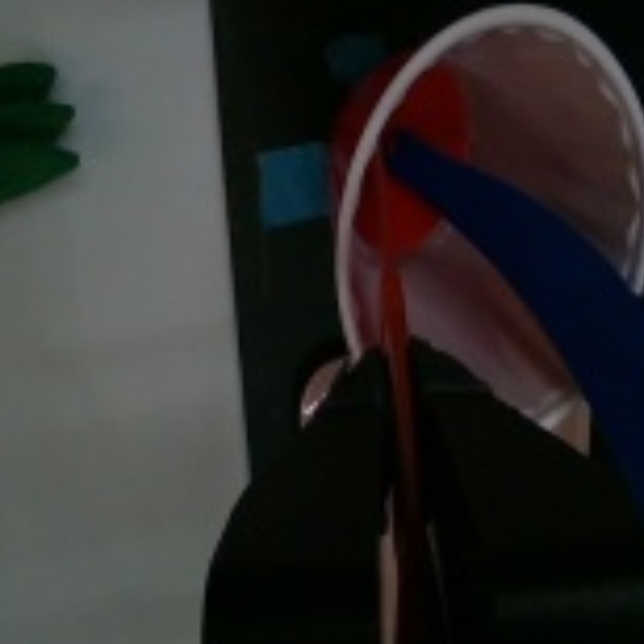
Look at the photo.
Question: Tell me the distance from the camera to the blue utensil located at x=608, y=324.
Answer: 19.0 cm

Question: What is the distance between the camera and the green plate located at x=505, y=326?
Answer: green plate not found

